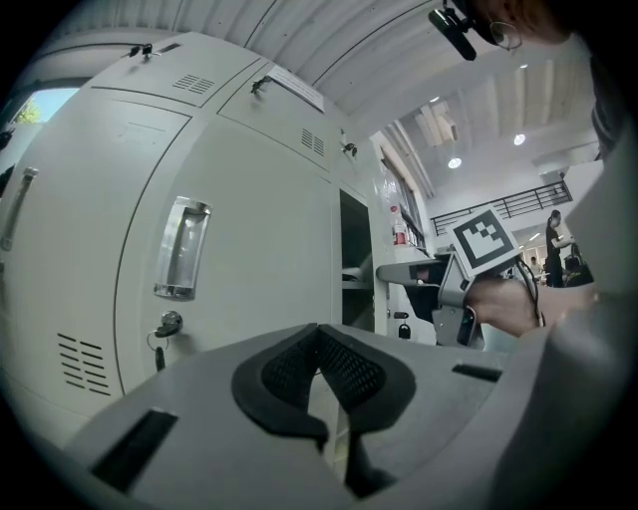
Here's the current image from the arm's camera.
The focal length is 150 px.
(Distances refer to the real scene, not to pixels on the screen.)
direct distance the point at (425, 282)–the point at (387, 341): 5.4 inches
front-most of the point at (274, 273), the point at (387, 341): The point at (387, 341)
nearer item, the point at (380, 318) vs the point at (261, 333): The point at (261, 333)
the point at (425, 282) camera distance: 6.7 inches
